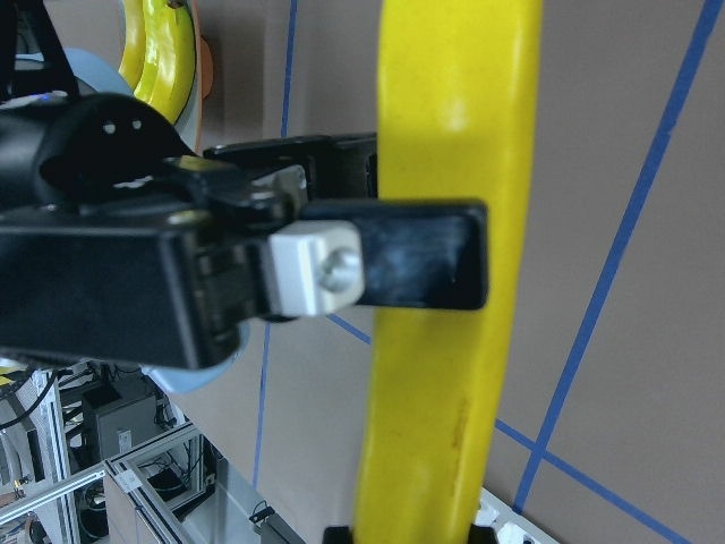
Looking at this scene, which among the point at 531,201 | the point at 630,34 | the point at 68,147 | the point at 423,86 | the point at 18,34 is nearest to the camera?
the point at 423,86

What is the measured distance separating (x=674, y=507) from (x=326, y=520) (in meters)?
0.492

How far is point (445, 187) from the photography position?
0.115 metres

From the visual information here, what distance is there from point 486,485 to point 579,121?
14.30 inches

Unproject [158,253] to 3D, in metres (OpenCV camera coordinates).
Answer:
(-0.035, -0.003, 0.088)

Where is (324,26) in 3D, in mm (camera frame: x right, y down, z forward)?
(-40, -255, 547)

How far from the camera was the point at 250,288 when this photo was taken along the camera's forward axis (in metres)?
0.100

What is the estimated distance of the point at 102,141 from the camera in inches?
6.12

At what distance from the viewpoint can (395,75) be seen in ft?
0.373

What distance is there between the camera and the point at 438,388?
0.124m

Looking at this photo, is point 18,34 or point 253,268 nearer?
point 253,268

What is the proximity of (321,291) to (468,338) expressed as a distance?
0.039m

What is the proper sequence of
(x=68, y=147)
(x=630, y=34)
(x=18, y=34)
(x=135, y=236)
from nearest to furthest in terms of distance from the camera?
(x=135, y=236) < (x=68, y=147) < (x=18, y=34) < (x=630, y=34)

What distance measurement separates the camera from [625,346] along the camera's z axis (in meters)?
0.407

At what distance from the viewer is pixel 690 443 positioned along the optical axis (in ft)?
1.277

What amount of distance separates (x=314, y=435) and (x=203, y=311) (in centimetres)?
67.8

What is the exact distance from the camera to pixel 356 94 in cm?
53.7

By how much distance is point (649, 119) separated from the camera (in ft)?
1.181

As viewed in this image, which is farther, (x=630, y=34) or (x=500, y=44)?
(x=630, y=34)

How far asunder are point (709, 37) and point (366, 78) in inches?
11.61

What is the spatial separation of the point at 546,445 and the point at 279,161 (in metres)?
0.414

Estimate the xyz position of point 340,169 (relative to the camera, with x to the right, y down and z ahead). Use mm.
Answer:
(-8, -34, 178)

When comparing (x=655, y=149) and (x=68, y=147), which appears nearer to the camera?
(x=68, y=147)
